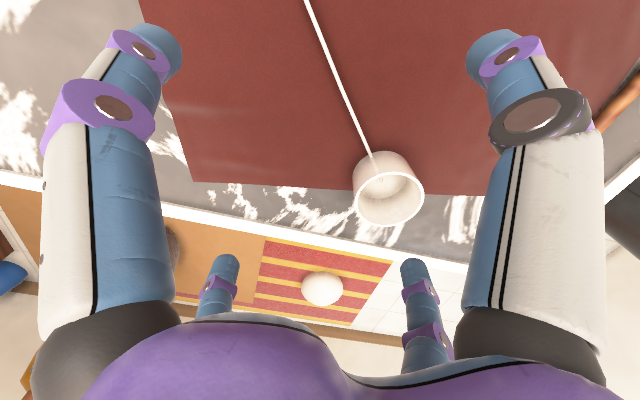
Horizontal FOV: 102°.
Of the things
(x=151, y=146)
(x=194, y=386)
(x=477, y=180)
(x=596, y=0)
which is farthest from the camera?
(x=477, y=180)

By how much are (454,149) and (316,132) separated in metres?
0.183

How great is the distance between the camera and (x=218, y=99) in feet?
0.992

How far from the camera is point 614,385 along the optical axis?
4.598 feet

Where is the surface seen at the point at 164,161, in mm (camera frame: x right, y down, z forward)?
(-216, -54, 360)

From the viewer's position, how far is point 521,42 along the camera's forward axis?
96 mm

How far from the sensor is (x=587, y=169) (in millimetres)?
59

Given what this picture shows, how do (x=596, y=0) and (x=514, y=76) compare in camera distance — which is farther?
(x=596, y=0)

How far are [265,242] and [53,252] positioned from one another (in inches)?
59.93

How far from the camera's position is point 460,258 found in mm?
472

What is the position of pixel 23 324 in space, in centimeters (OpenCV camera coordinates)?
(-184.9, 77.6, 161.3)

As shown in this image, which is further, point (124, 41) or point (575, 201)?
point (124, 41)

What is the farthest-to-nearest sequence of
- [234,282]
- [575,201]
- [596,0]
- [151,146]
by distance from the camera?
[151,146], [596,0], [234,282], [575,201]

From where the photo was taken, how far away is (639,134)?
0.326 metres

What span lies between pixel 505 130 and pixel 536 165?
0.018 m

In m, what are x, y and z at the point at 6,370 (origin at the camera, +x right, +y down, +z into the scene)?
(-1.741, 0.947, 1.436)

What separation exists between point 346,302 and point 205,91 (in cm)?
185.3

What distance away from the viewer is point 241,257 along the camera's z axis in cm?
159.8

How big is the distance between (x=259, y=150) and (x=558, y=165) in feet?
1.058

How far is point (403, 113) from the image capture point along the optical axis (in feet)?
1.028

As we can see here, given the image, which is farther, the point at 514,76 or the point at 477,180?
the point at 477,180

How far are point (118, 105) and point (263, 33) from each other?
24.1 centimetres

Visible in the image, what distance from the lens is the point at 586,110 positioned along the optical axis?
0.063 meters
